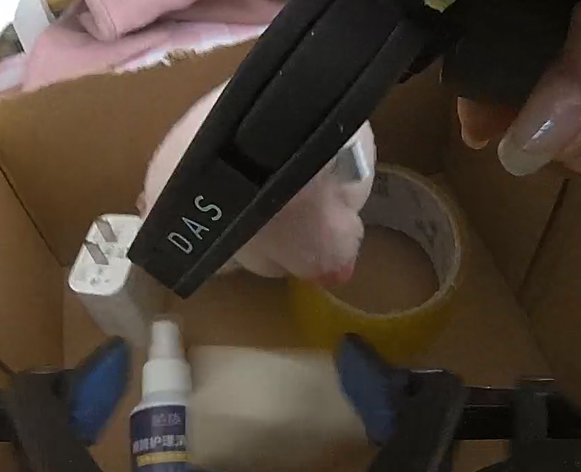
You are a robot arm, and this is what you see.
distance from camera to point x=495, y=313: 24 centimeters
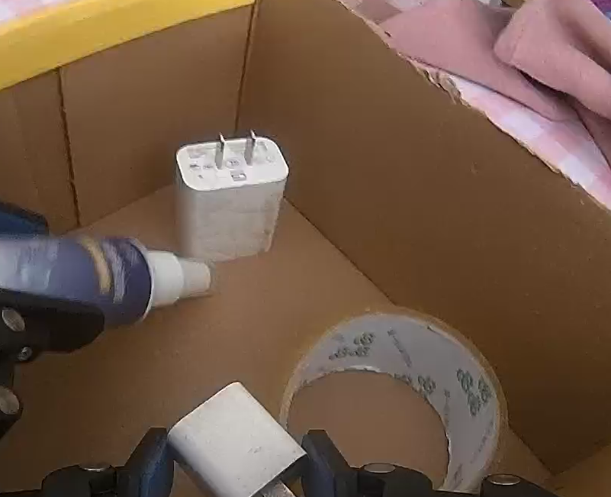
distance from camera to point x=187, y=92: 24 centimeters
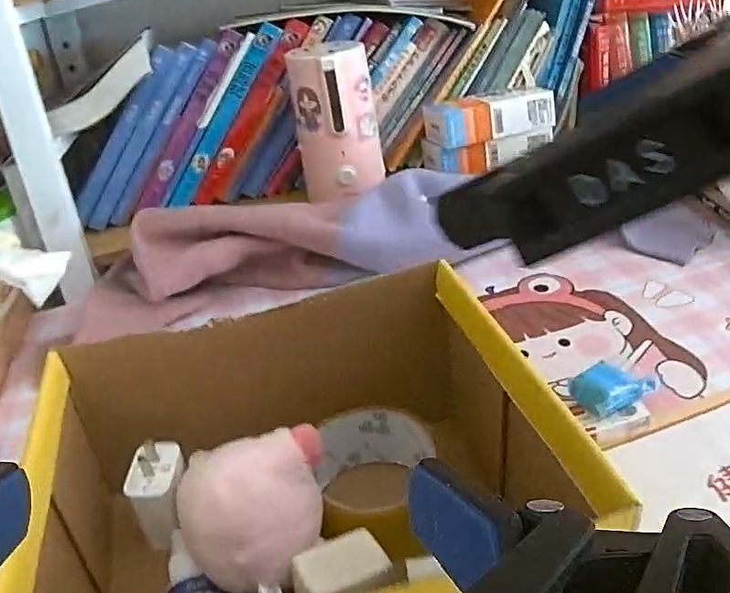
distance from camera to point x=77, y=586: 29 centimeters
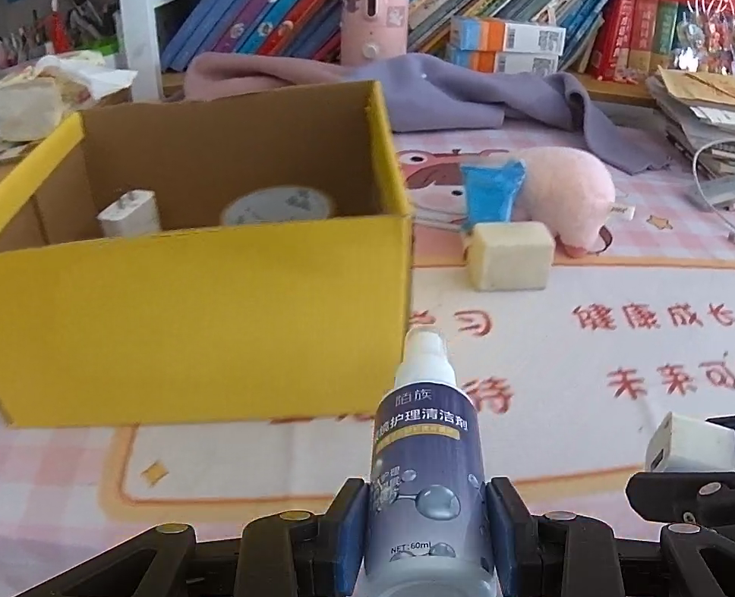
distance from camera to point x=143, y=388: 27 centimeters
